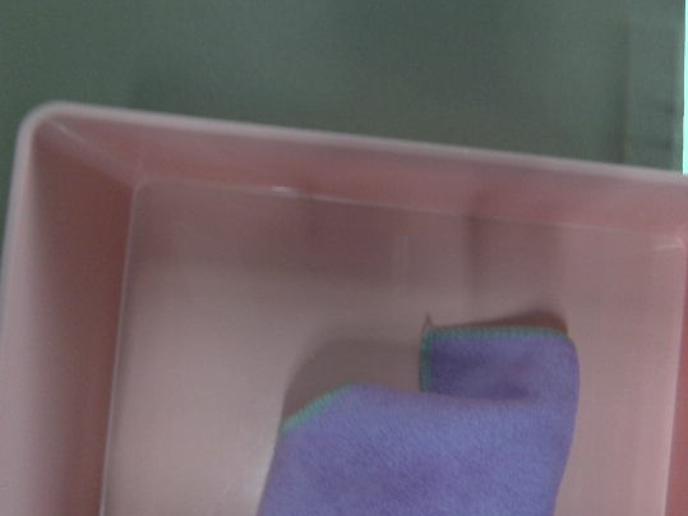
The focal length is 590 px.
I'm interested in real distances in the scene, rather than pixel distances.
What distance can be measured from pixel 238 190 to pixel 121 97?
0.262 feet

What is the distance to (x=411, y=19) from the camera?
321 mm

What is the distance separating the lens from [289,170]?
27.0 centimetres

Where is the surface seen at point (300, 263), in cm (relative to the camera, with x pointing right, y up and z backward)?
(-2.3, -0.3, -31.1)

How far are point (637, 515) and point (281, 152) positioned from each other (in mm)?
270

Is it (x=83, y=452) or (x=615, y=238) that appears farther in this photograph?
(x=615, y=238)

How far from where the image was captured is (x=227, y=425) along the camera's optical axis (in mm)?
307

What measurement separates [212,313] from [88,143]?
105 mm

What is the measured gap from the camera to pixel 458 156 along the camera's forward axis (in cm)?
22.5

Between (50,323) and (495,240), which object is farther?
(495,240)

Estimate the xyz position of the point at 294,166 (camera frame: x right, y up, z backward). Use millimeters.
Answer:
(-22, 40, -261)

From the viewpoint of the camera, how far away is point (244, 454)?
1.008 feet

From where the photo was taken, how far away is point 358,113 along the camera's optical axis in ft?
1.04

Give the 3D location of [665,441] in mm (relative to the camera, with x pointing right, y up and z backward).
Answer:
(174, -99, -319)

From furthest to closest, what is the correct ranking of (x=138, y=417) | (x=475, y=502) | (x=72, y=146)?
(x=138, y=417) > (x=475, y=502) > (x=72, y=146)

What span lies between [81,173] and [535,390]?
234 mm

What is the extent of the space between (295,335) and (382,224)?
74mm

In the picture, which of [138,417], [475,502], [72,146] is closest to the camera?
[72,146]

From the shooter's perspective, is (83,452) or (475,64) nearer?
(83,452)

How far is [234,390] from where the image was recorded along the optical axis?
30.8 cm

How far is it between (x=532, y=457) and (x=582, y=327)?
0.268 feet

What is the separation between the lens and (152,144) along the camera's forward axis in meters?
0.25

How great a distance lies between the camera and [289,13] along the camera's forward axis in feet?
1.04
